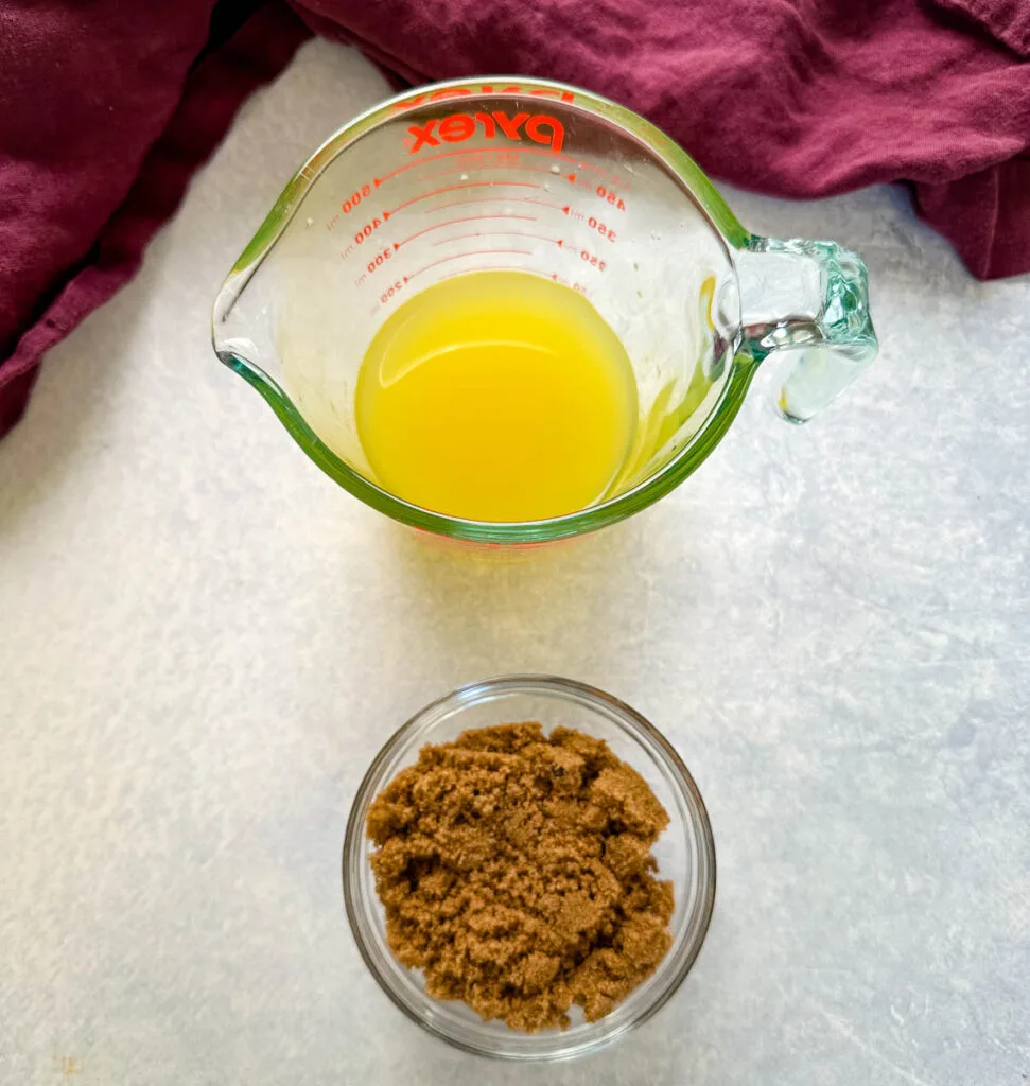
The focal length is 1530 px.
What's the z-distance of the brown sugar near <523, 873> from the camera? 44.1 centimeters
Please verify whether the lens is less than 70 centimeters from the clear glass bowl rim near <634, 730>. yes
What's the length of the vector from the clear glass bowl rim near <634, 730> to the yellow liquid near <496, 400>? 10.9 centimeters
